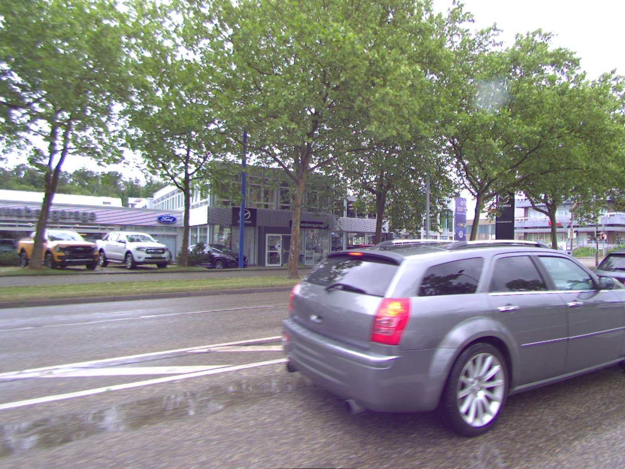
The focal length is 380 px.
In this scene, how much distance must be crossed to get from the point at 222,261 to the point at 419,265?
20.5 metres

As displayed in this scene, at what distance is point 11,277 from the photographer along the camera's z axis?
13.6 metres

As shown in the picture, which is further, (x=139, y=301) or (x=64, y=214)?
(x=64, y=214)

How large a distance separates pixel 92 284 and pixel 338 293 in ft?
38.4

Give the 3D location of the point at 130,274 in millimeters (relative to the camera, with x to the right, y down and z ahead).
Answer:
(-7356, 1541, 15649)

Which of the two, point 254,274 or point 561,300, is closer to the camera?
point 561,300

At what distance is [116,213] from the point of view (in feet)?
99.3

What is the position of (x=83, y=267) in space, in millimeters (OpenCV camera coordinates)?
(-10456, 1432, 17700)

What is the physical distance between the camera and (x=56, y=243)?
55.4 ft

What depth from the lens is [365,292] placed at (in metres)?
2.98

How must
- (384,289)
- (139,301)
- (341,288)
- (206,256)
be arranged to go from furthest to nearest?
(206,256), (139,301), (341,288), (384,289)

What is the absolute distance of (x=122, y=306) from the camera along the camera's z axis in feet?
29.2

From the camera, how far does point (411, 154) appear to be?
57.9 feet

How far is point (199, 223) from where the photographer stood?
28969 mm

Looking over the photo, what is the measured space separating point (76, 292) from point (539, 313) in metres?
11.0

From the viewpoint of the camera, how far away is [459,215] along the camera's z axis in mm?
43396

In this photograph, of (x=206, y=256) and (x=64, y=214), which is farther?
(x=64, y=214)

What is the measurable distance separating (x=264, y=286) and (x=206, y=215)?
14725mm

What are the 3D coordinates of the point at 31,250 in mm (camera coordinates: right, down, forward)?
(-11496, 629, 15870)

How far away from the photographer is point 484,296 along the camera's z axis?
3179mm

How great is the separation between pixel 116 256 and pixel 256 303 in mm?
13658

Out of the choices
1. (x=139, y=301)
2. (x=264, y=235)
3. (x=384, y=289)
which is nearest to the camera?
(x=384, y=289)

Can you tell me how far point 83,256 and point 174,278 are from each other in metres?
5.91
